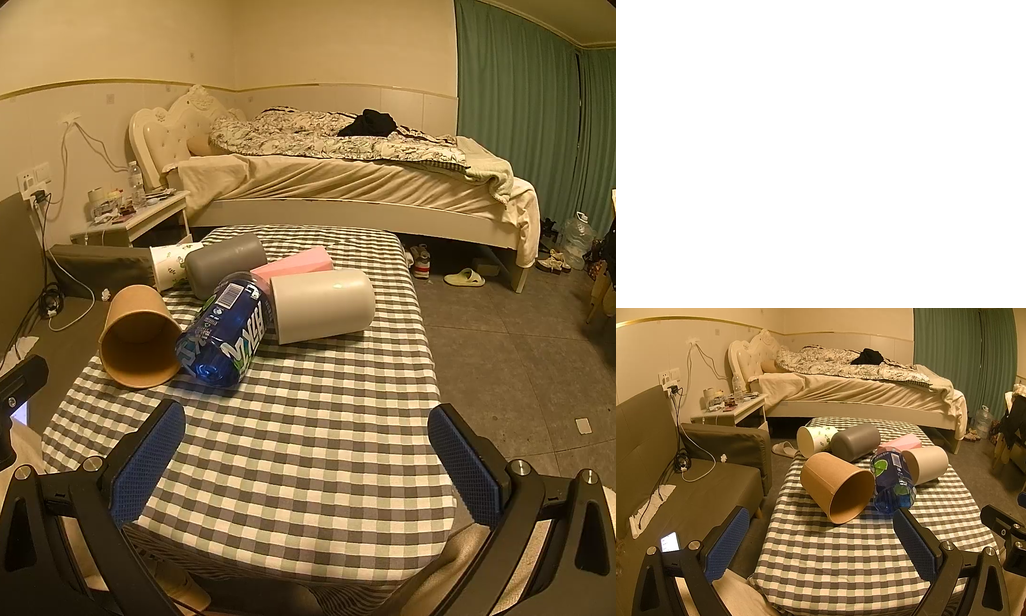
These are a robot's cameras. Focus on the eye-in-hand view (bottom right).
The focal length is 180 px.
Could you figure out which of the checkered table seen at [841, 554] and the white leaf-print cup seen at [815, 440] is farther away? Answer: white leaf-print cup
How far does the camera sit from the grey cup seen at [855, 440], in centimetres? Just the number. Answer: 35.3
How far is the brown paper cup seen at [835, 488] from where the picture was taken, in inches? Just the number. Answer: 8.2
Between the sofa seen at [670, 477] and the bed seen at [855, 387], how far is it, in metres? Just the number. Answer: 1.339
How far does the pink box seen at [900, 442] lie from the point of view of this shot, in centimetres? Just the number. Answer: 34.5
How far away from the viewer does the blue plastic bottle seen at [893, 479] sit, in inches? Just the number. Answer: 9.3
